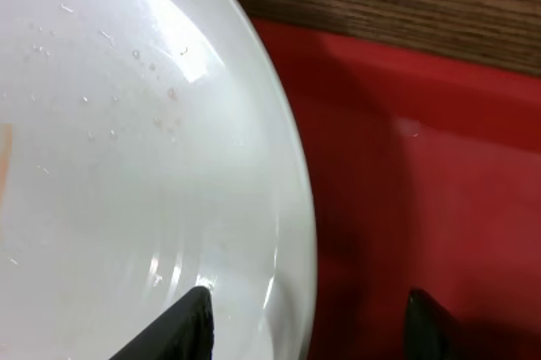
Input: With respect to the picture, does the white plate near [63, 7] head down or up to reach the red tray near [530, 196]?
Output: down
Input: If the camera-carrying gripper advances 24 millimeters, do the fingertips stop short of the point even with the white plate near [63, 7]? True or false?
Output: true
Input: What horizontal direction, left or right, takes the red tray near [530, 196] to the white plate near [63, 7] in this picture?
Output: left
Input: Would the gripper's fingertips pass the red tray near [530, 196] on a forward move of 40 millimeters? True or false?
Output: true
